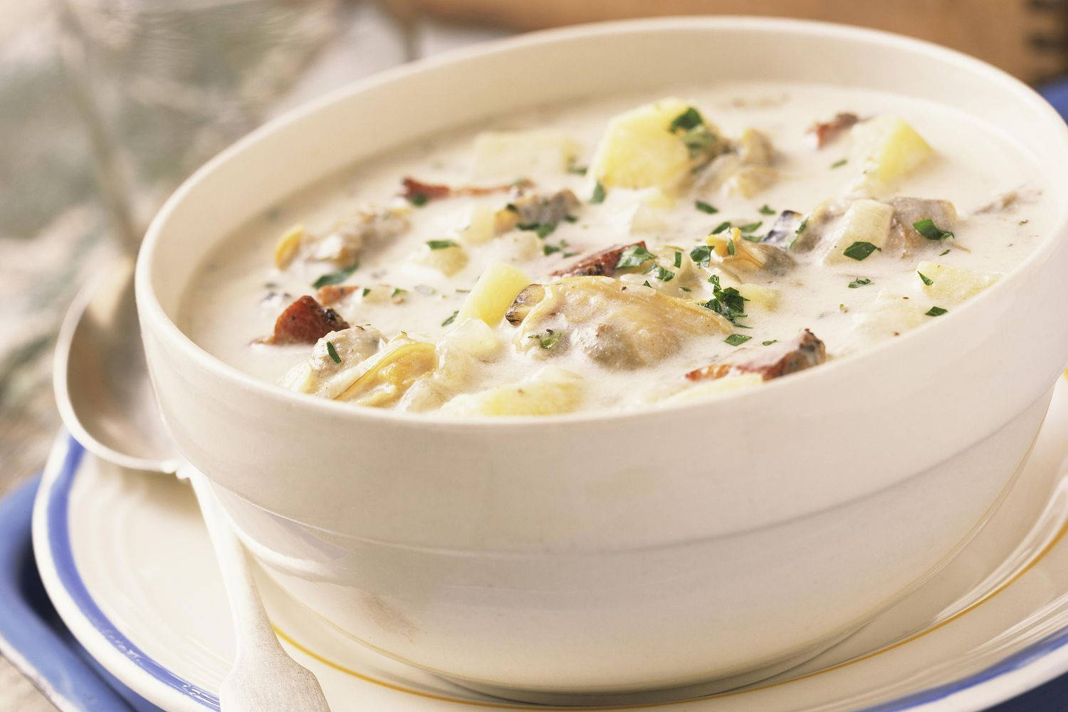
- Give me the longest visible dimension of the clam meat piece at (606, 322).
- 0.032 m
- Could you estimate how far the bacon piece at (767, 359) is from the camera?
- 0.247 m
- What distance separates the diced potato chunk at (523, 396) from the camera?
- 0.248 m
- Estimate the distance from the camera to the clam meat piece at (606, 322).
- 0.267 m
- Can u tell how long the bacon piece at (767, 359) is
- 0.019 m
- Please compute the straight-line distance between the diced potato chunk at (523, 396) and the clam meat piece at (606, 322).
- 0.024 m
